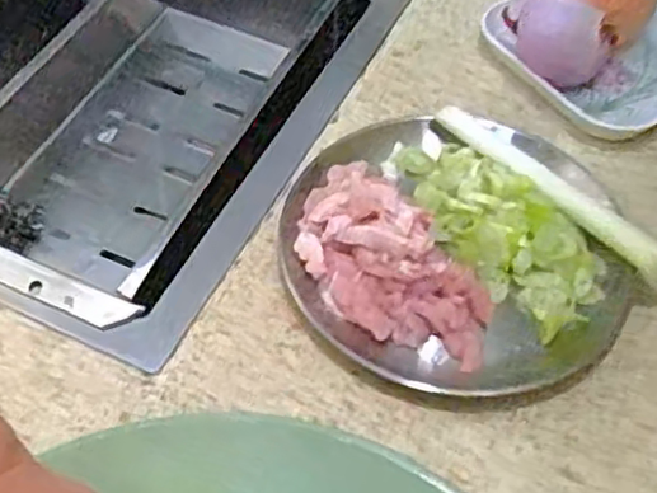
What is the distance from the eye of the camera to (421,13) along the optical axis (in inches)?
24.52

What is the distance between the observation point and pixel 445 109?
20.62 inches

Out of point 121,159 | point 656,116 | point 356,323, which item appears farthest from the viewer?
point 121,159

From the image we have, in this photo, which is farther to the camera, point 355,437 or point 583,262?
point 583,262

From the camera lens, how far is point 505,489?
39.7 centimetres

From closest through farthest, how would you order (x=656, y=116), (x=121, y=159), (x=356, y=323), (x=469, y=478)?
(x=469, y=478)
(x=356, y=323)
(x=656, y=116)
(x=121, y=159)

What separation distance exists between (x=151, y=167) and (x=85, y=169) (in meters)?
0.05

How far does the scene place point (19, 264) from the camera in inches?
18.07

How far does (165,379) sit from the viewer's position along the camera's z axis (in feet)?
1.40

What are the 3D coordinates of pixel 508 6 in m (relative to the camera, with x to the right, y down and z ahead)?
(0.124, -0.164, 0.566)

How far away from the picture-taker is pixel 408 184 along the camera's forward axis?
1.672 ft

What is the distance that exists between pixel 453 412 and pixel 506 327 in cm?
6.1

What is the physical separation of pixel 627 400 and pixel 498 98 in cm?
22.7

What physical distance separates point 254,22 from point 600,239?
1.147 ft

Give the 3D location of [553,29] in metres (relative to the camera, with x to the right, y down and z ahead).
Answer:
(0.142, -0.136, 0.520)

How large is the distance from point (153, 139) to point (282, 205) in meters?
0.16

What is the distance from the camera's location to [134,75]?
64.5 cm

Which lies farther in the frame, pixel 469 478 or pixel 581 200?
pixel 581 200

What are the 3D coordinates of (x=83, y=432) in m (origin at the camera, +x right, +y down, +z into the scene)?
(-0.122, 0.093, 0.406)

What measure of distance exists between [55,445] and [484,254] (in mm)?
250

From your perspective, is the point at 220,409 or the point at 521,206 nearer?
the point at 220,409

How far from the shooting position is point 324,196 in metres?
0.48

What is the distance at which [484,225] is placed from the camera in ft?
1.54
